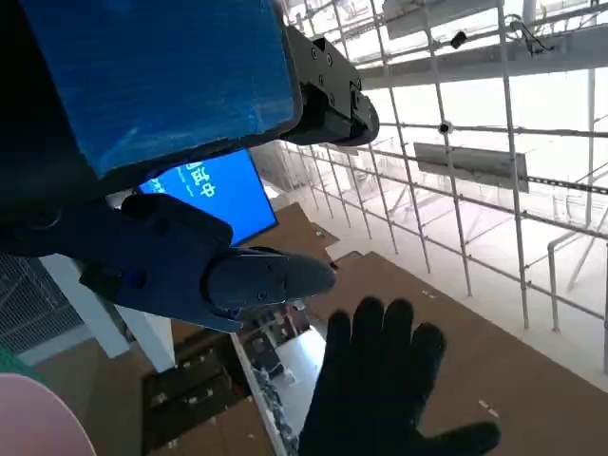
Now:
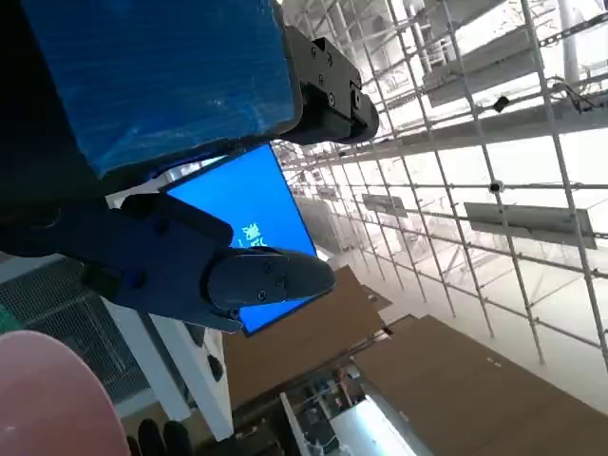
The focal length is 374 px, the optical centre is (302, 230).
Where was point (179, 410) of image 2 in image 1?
[117, 346]
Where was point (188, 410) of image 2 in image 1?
[127, 345]
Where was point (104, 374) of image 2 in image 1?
[31, 311]
